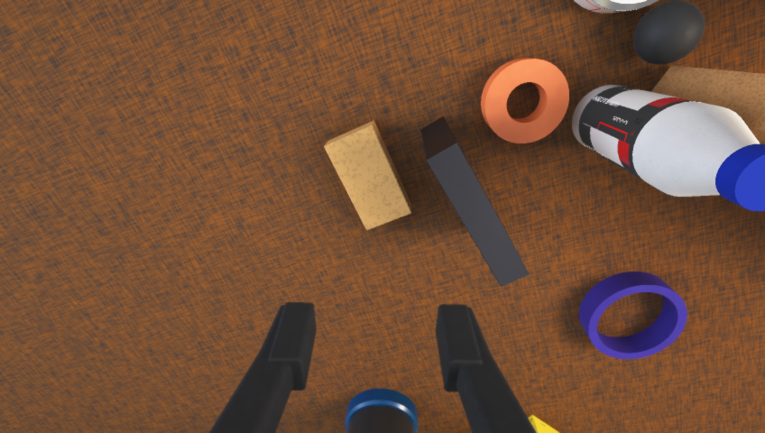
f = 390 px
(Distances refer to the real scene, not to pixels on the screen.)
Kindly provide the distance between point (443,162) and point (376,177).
9.8 cm.
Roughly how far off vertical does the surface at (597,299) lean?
1 degree.
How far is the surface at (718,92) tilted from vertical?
0 degrees.
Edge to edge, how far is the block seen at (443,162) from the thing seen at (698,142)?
8.9 cm.
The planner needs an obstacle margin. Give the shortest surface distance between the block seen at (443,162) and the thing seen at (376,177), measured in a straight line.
3.5 cm.
